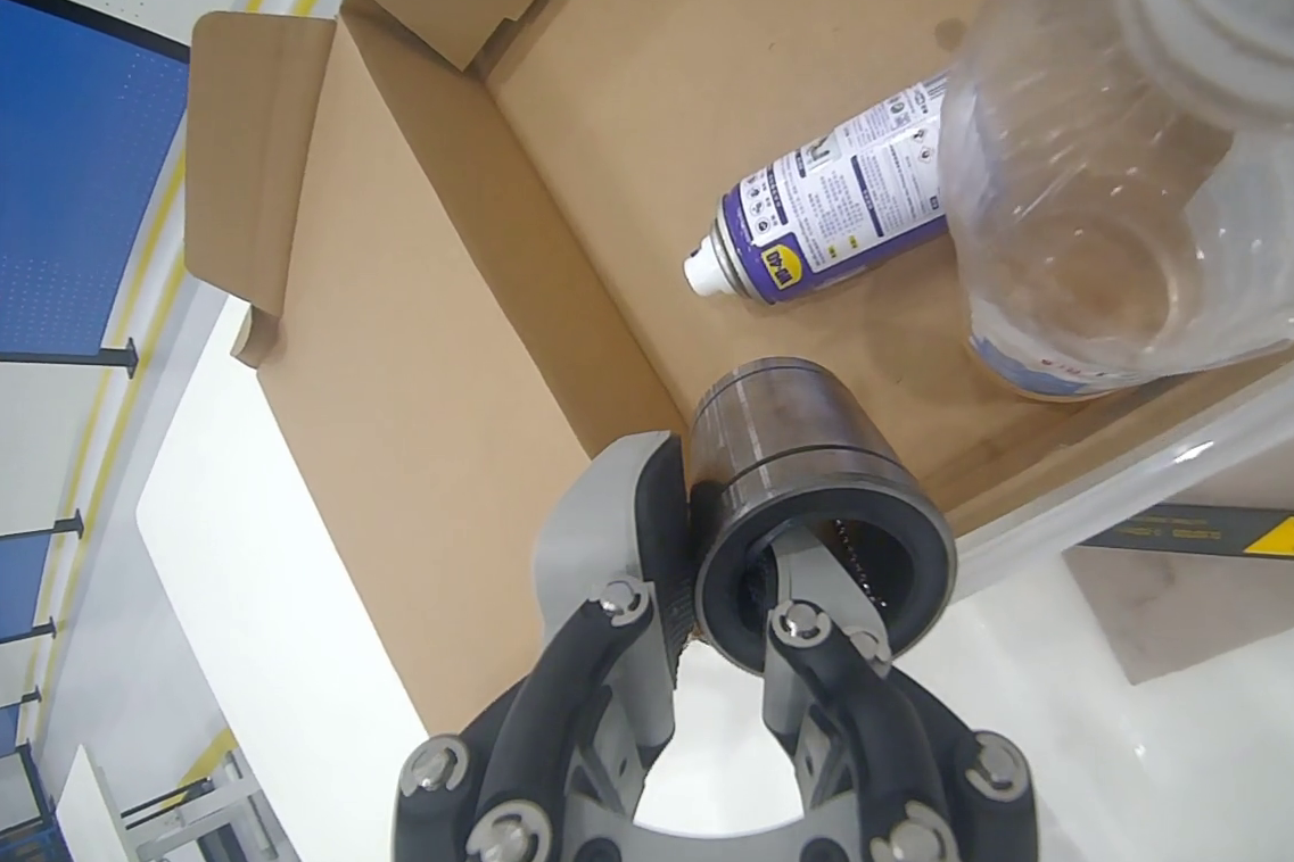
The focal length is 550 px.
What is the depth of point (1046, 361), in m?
0.100
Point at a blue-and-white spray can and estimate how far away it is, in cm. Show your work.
Position in the image: (826, 209)
Opposite edges: (801, 146), (863, 270)
Apparent span = sqrt((863 - 801)**2 + (270 - 146)**2) = 139 px
Actual span ~ 4.5 cm
Depth = focal length * actual span / apparent span = 550 * 4.5 / 139 = 17.8 cm
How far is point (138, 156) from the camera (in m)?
1.727
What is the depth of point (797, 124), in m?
0.212
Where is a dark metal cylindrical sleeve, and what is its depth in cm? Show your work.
Position in the image: (807, 491)
Opposite edges: (689, 526), (923, 491)
Apparent span = sqrt((923 - 689)**2 + (526 - 491)**2) = 237 px
Actual span ~ 4.5 cm
Depth = focal length * actual span / apparent span = 550 * 4.5 / 237 = 10.4 cm
